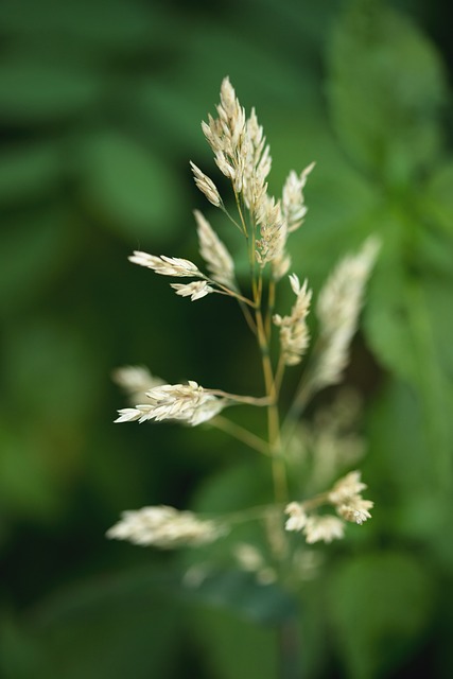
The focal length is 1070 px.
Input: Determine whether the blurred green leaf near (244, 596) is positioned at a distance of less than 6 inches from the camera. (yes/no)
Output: No
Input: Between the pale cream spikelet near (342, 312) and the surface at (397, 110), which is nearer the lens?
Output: The pale cream spikelet near (342, 312)
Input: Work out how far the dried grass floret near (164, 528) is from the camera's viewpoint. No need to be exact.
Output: 7 inches
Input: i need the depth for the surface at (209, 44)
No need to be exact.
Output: 11 inches
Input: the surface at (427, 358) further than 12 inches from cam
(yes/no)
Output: No
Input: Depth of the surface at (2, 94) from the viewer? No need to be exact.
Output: 10 inches
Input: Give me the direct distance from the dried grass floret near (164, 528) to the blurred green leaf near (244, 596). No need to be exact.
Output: 1 inch
